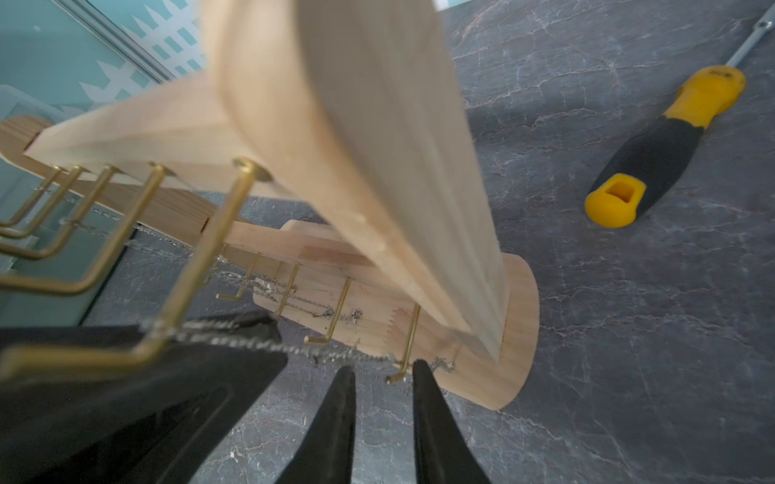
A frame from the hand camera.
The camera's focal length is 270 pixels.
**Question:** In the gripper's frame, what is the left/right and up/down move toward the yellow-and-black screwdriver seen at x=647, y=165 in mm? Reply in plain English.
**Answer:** For the TCP to aim directly at the yellow-and-black screwdriver seen at x=647, y=165, the required in-plane correction is 149 mm to the right and 52 mm up.

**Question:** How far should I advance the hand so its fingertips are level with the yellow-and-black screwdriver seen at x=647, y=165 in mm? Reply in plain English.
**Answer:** Looking down the gripper's axis, the fingertips are behind the yellow-and-black screwdriver seen at x=647, y=165 by 92 mm.

